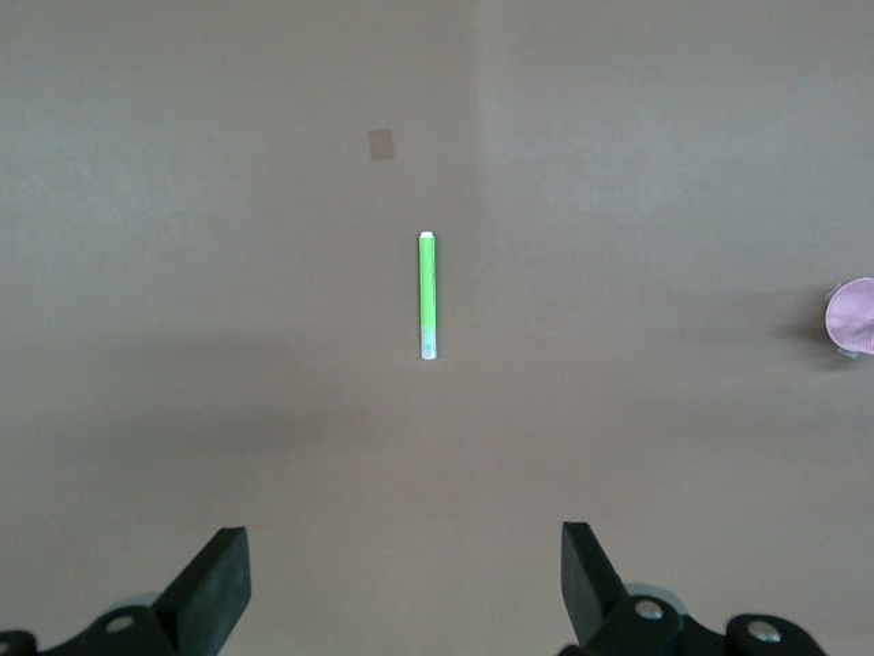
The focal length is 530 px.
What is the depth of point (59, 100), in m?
0.51
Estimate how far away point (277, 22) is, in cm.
50.9
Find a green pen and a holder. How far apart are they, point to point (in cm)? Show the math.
Green pen: pixel (426, 297), depth ≈ 55.4 cm
Holder: pixel (851, 317), depth ≈ 55.5 cm
Difference in the image plane ≈ 44.9 cm
Depth difference = 55.5 - 55.4 = 0.1 cm
Straight-line distance = √(difference in the image plane² + depth difference²) = √(44.9² + 0.1²) = 44.9 cm
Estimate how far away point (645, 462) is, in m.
0.60
